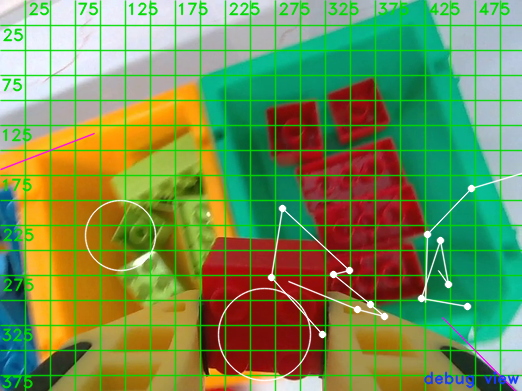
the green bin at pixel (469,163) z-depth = 14.3cm
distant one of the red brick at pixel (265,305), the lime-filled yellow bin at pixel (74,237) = the lime-filled yellow bin
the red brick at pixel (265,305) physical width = 3.0cm
